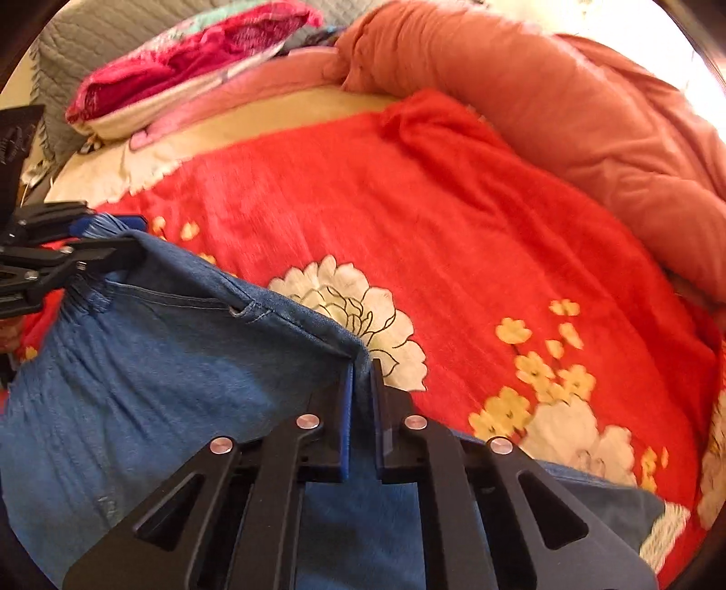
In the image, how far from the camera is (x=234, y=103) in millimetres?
457

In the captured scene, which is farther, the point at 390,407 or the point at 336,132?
the point at 336,132

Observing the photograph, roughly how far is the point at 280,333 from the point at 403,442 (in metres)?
0.088

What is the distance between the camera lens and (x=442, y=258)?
0.201 m

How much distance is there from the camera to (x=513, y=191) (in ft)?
0.773

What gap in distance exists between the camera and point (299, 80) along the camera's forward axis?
52.7 centimetres

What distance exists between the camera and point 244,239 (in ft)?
0.637

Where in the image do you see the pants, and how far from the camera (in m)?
(159, 371), 0.123 m

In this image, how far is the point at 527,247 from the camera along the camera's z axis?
0.713 feet

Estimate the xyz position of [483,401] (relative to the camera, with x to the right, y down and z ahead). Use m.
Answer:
(0.069, 0.058, 0.140)

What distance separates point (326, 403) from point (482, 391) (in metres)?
0.099

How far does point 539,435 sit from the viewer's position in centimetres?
12.5

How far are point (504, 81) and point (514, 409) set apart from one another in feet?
1.192

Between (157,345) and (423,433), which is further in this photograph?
(157,345)

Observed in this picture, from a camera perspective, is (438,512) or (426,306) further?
(426,306)

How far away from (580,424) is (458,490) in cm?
14.7

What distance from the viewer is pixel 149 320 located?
0.139 metres

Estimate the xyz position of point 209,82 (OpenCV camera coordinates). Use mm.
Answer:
(-331, -472, 400)
